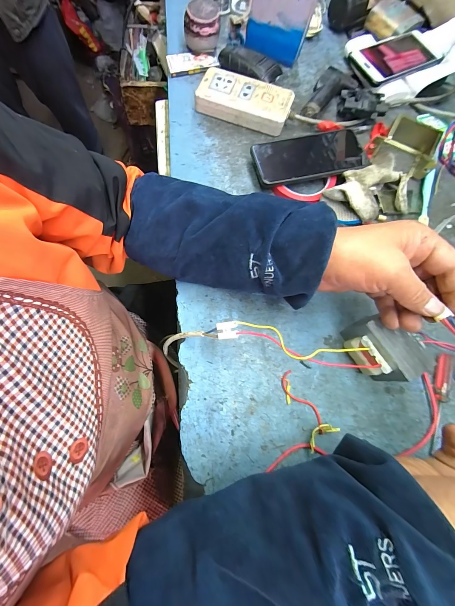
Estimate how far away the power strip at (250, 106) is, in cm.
42.2
